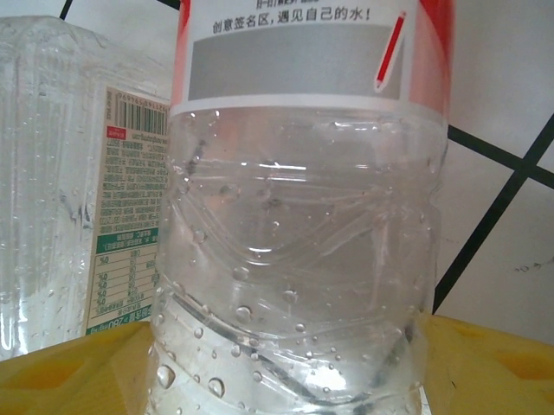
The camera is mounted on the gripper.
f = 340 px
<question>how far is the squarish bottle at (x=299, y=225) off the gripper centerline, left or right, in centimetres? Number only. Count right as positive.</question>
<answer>+0.3</answer>
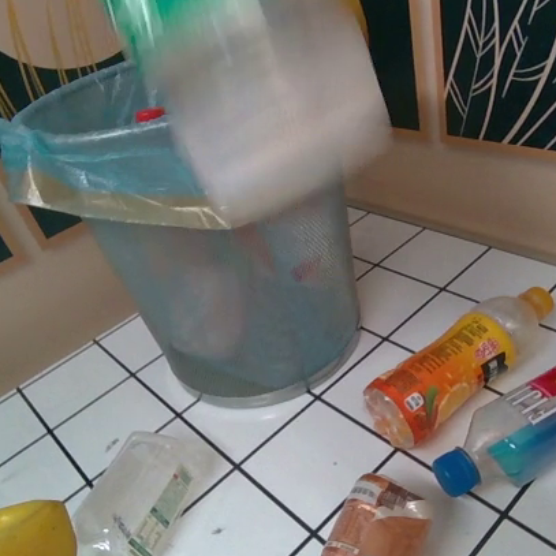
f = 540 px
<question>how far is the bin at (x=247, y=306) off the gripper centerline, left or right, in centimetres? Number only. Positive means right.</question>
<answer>-6.3</answer>
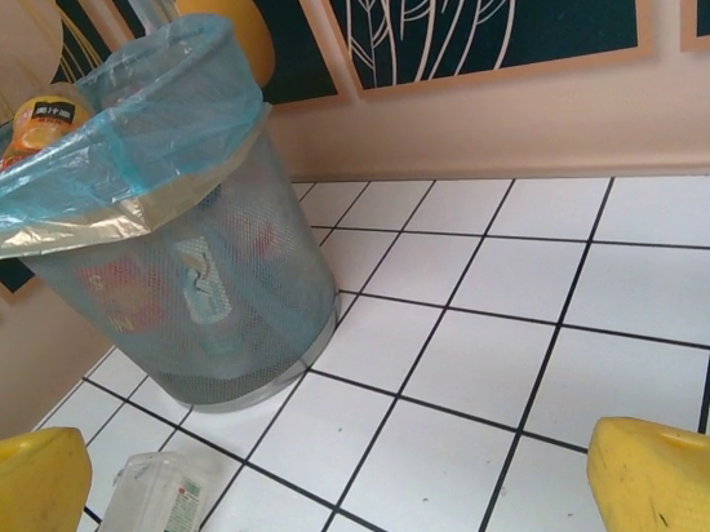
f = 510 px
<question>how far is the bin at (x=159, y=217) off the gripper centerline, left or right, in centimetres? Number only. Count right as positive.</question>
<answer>-10.9</answer>
